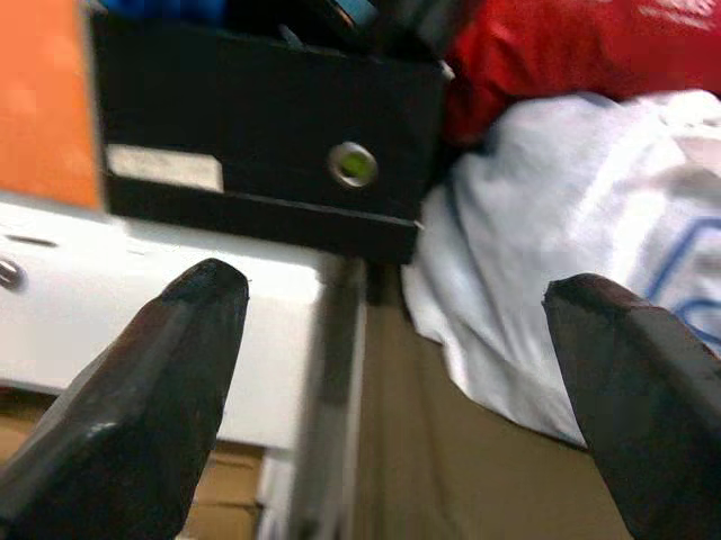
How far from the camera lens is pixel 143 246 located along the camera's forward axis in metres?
0.311

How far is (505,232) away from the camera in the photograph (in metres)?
0.309

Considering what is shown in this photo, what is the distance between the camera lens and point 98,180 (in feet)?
0.931

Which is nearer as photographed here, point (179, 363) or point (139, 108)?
point (179, 363)

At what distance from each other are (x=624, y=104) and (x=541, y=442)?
23.5cm

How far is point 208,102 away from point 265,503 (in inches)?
15.30

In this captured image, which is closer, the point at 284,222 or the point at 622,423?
the point at 622,423

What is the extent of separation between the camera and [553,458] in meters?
0.269

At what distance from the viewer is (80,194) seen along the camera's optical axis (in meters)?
0.296

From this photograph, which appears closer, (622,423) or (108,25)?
(622,423)

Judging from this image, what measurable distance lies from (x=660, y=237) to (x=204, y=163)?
0.258 m

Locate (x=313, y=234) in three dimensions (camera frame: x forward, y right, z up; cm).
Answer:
(28.6, -2.9, 2.1)

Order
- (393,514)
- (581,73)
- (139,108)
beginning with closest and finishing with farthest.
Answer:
1. (393,514)
2. (139,108)
3. (581,73)

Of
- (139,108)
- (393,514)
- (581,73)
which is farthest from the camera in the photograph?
(581,73)

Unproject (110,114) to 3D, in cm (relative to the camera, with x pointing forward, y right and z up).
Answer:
(26.3, -14.3, 8.9)

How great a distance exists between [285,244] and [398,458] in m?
0.143

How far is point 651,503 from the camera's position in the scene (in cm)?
6.8

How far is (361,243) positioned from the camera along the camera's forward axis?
285 millimetres

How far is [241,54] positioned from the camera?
23.8 cm

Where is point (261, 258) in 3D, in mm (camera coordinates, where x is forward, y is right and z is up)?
(311, -66, 7)

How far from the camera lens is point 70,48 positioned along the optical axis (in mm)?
256

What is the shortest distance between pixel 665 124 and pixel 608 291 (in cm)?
25.8

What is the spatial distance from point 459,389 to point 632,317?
24.1 cm
